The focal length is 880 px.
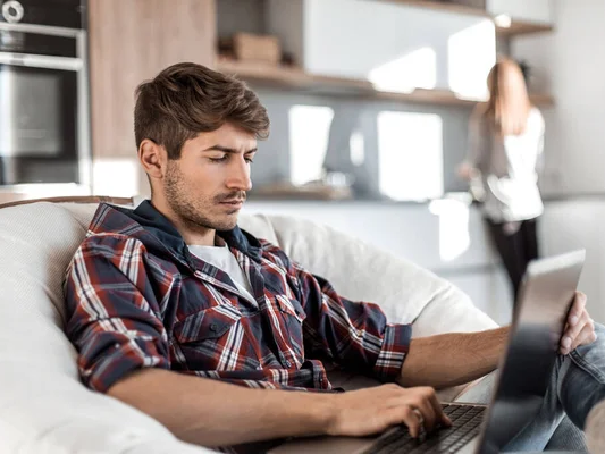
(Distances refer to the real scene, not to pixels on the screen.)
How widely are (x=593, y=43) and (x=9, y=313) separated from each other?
16.6 ft

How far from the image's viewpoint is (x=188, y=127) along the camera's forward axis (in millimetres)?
1678

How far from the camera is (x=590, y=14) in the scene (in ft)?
18.7

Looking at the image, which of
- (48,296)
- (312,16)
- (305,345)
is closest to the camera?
(48,296)

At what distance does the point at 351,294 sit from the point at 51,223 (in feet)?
2.55

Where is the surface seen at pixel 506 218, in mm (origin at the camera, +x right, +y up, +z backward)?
(1164, 48, -4988)

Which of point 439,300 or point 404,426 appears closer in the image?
point 404,426

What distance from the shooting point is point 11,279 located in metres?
1.53

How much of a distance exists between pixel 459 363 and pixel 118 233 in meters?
0.76

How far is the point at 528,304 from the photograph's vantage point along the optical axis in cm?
117

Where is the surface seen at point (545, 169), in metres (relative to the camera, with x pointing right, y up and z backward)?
(1.69, 0.40, -6.08)

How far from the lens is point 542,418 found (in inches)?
66.4

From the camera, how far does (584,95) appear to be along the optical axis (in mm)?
5788

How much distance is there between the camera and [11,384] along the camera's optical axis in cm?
130

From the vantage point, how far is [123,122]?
3.93 metres

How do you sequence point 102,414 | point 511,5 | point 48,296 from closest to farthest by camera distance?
point 102,414
point 48,296
point 511,5

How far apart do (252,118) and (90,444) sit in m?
0.76

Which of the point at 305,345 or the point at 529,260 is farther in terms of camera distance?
the point at 529,260

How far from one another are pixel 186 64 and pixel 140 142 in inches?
7.2

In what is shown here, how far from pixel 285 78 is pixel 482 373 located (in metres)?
3.03

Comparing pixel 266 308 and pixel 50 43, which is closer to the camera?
pixel 266 308

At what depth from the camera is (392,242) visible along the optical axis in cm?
486

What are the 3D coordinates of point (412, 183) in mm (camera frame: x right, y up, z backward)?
(737, 293, -5866)
